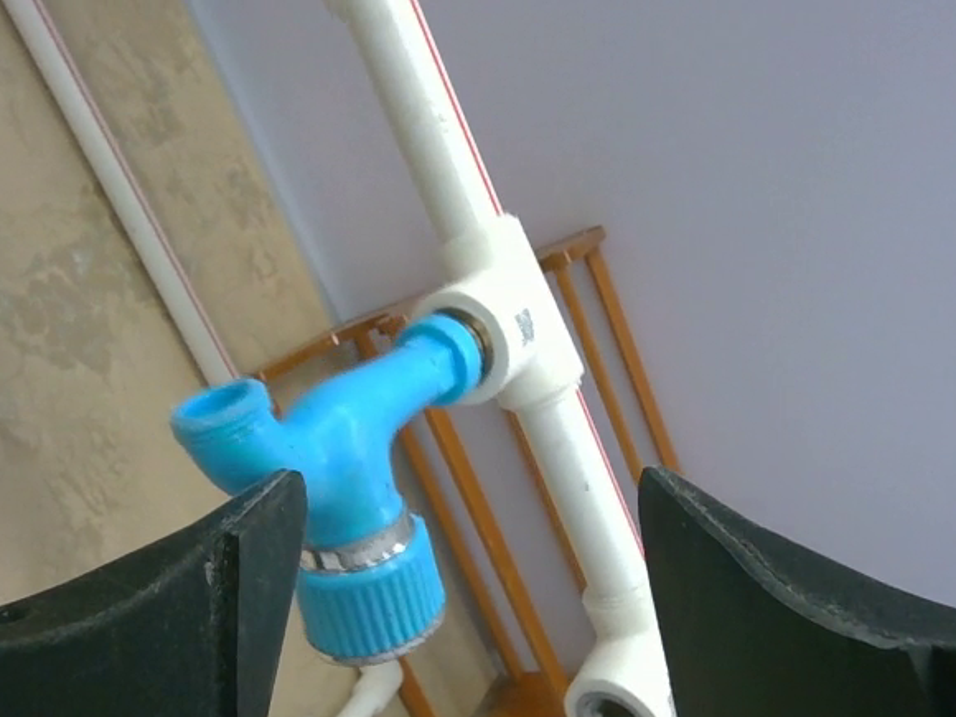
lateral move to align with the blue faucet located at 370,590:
left 24 mm
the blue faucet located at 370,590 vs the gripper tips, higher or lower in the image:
lower
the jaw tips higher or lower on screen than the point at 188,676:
higher
